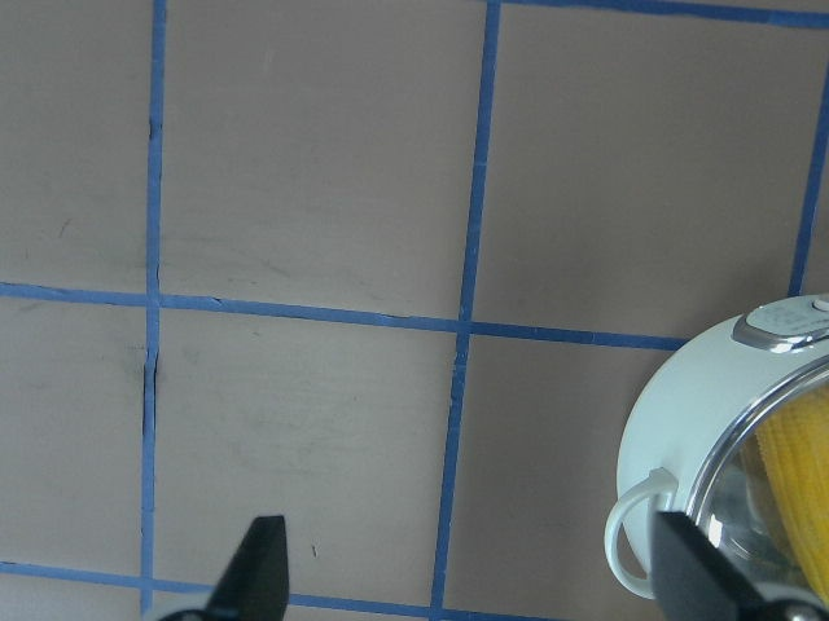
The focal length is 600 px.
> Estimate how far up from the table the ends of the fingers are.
about 29.9 centimetres
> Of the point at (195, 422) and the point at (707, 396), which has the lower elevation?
the point at (195, 422)
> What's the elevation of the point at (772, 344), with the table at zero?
about 9.9 centimetres
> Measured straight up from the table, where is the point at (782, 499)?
about 6.7 centimetres
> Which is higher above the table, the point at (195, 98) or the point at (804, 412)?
the point at (804, 412)
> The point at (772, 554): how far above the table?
about 5.8 centimetres
